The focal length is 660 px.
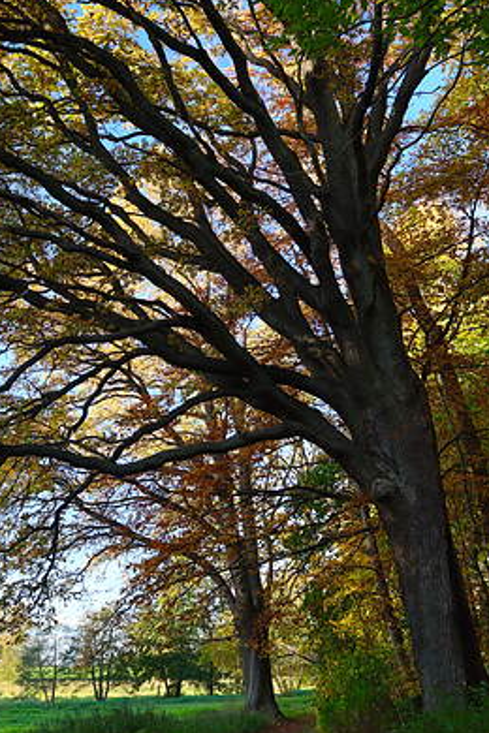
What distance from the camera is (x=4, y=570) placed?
812cm

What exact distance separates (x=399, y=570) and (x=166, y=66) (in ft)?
21.5

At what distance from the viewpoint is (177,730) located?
45.9 feet

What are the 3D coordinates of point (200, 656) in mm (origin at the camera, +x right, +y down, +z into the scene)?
(-1972, 12485, 28906)

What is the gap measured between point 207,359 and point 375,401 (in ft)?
6.48

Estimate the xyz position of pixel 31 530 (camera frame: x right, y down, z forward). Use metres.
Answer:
(-2.82, 2.16, 8.58)

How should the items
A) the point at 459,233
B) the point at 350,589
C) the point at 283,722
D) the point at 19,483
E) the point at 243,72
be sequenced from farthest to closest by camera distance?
the point at 283,722, the point at 350,589, the point at 459,233, the point at 19,483, the point at 243,72

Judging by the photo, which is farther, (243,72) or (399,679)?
(399,679)

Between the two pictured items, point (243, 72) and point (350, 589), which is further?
point (350, 589)

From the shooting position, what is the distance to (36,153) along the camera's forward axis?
8476 millimetres

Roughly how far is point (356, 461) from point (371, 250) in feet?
8.72

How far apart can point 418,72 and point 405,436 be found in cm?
457

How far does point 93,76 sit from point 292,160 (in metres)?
2.69

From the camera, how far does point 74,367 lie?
10282 mm

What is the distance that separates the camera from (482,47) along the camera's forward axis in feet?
14.7

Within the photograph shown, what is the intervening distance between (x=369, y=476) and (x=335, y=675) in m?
5.19

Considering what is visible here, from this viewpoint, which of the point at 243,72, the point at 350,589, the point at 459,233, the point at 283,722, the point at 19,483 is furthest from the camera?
the point at 283,722

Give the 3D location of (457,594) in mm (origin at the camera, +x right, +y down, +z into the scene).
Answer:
(2207, 2370, 7182)

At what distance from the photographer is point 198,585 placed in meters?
13.0

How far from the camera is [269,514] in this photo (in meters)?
11.5

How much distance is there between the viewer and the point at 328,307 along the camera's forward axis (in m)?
8.10

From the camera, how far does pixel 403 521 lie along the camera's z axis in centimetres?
725

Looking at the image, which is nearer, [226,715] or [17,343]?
[17,343]
